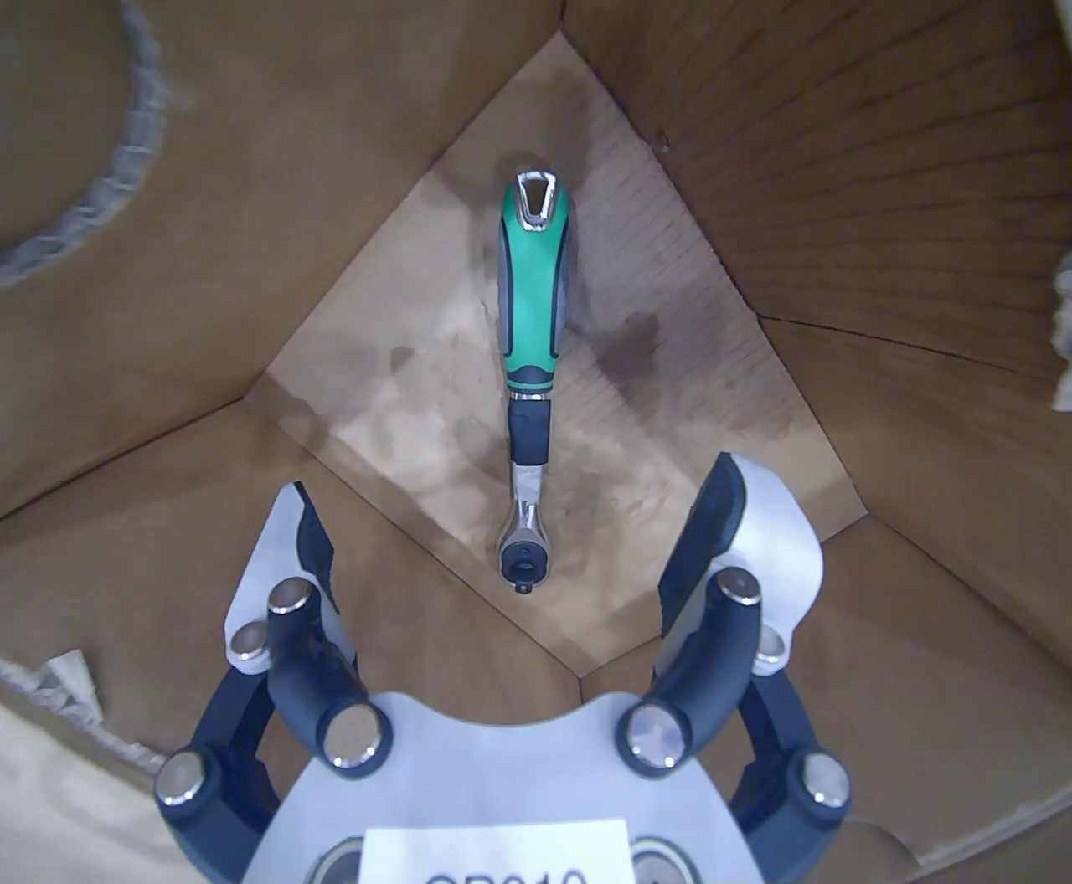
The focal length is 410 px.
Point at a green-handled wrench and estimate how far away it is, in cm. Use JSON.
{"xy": [533, 228], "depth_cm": 15.5}
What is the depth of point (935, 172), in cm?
6.8
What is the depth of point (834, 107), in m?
0.08
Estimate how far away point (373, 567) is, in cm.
20.8
